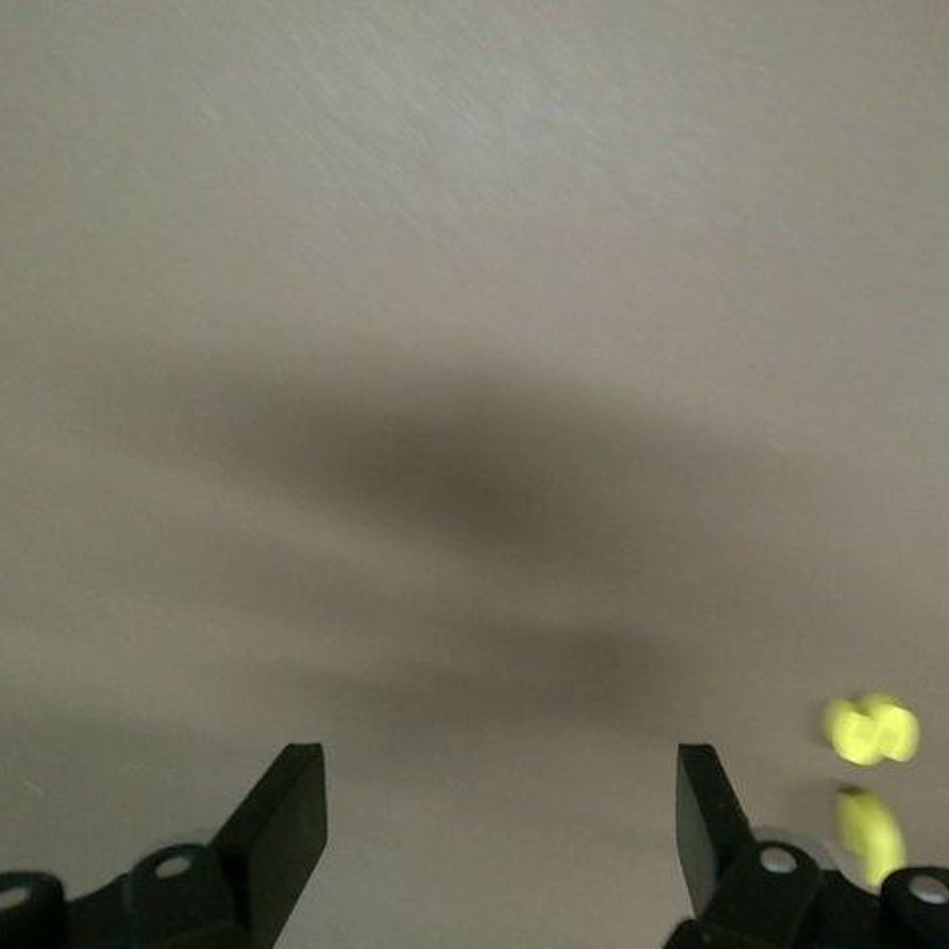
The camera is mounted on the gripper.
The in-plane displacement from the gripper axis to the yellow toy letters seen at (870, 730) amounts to 11.2 centimetres to the right and 2.2 centimetres down.
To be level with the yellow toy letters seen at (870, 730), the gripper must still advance 7.4 centimetres.
